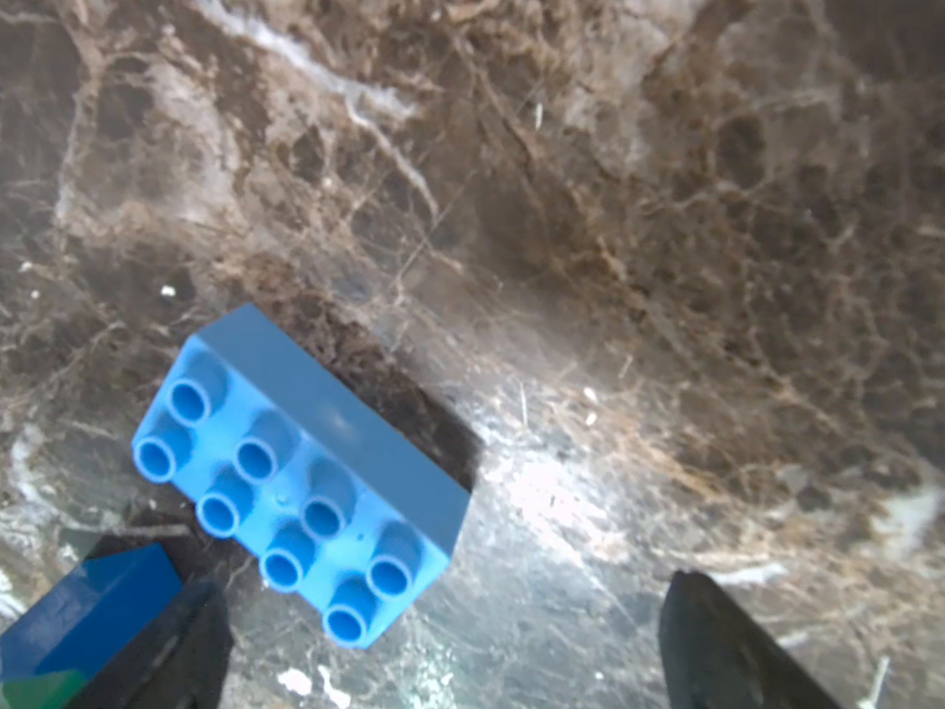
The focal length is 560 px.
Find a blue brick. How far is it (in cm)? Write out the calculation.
Pixel: (302, 479)
Edges: (171, 368), (425, 587)
Span in the image = √((425 - 171)² + (587 - 368)²) = 335 px
True span ≈ 6.2 cm
Depth = focal length · true span / span in the image = 560 · 6.2 / 335 = 10.4 cm
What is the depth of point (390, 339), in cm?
11.8
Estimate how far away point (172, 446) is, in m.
0.109
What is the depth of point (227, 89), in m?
0.112
